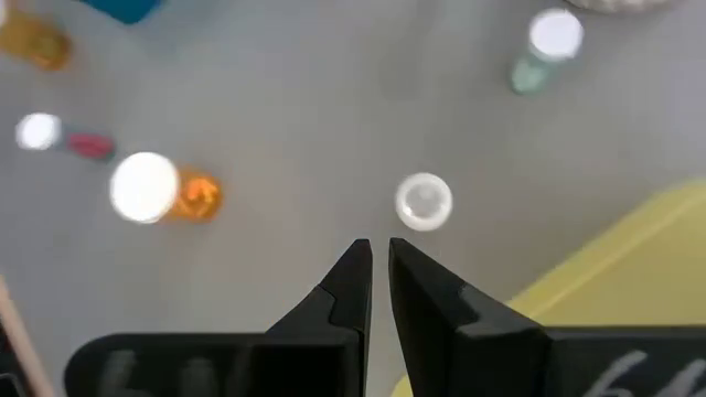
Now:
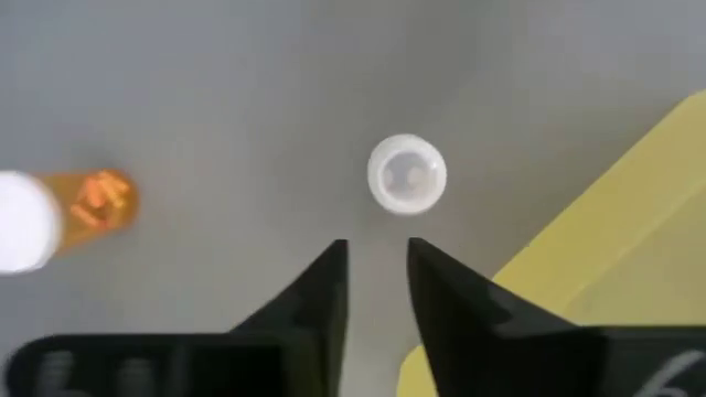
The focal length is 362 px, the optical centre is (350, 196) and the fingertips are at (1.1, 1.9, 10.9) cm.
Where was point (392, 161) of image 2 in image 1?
[414, 189]
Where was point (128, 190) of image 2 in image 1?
[217, 192]
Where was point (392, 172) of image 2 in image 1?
[412, 197]
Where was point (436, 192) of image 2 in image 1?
[443, 216]
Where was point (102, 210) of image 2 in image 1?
[194, 203]
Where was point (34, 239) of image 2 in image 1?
[158, 199]
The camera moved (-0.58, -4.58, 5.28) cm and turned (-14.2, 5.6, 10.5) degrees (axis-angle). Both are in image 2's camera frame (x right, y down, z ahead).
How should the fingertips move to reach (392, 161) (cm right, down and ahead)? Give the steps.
In image 1: (414, 189)
Lens distortion: small
With the camera's turn undone = (414, 189) rotated by (14.2, -5.6, -10.5) degrees = (369, 89)
Parallax in y = 89 - 161 = -72 px
Pixels from centre = 89 - 196 = -107 px
Depth = (focal length * move down - pixels from centre * move ahead) / parallax = (362 * (-4.58) - (-107) * 5.28) / (-72) = (-1657.96 - (-564.96)) / (-72) = -1093 / (-72) = 15.2 cm
Right of the camera = (x - centre x) * depth / focal length = (392 - 350) * 15.2 / 362 = 1.8 cm
Down from the camera = (y - centre y) * depth / focal length = (161 - 196) * 15.2 / 362 = -1.5 cm
From the fingertips = (right, down, depth) - fingertips = (1.8, -1.5, 15.2) - (1.1, 1.9, 10.9) = (0.7, -3.4, 4.3) cm
Is that point where the fingertips would close? no
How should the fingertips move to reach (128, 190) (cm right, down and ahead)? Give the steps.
In image 1: (217, 192)
Lens distortion: small
With the camera's turn undone = (217, 192) rotated by (14.2, -5.6, -10.5) degrees = (164, 128)
Parallax in y = 128 - 190 = -62 px
Pixels from centre = 128 - 196 = -68 px
Depth = (focal length * move down - pixels from centre * move ahead) / parallax = (362 * (-4.58) - (-68) * 5.28) / (-62) = (-1657.96 - (-359.04)) / (-62) = -1298.92 / (-62) = 21.0 cm
Right of the camera = (x - centre x) * depth / focal length = (128 - 350) * 21.0 / 362 = -12.9 cm
Down from the camera = (y - centre y) * depth / focal length = (190 - 196) * 21.0 / 362 = -0.3 cm
From the fingertips = (right, down, depth) - fingertips = (-12.9, -0.3, 21.0) - (1.1, 1.9, 10.9) = (-14.0, -2.2, 10.1) cm
Is that point where the fingertips would close? no
